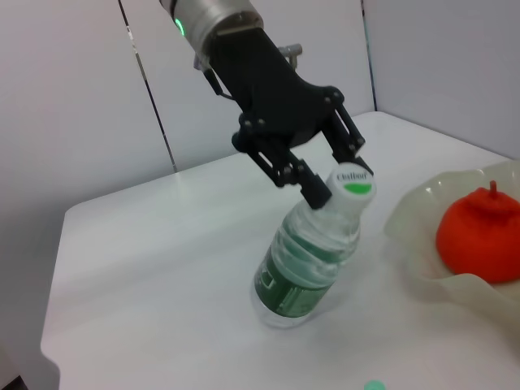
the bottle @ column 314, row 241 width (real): 56 millimeters
